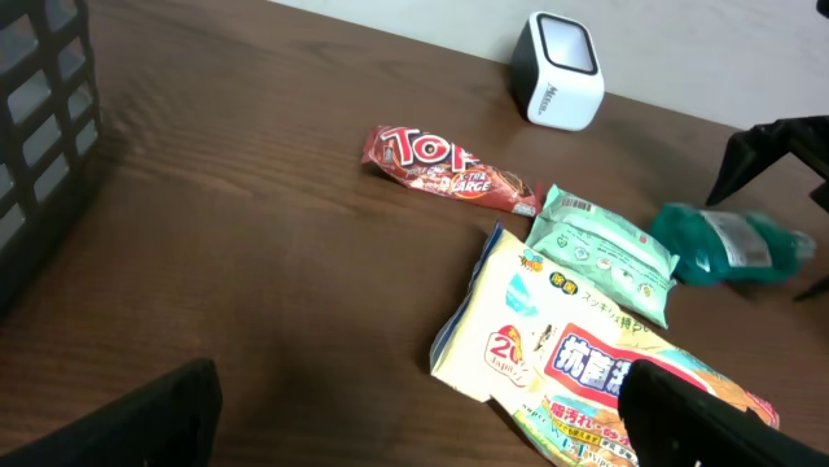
Q1. If the camera image is displayed rotated a half-turn, which side, left or right, would the red wrapper be on relative to the pale green packet seen at (583, 235)?
A1. Right

Q2. The arm must reach the pale green packet seen at (583, 235), starting from the red wrapper; which direction across the image is that, right or left?
A2. Right

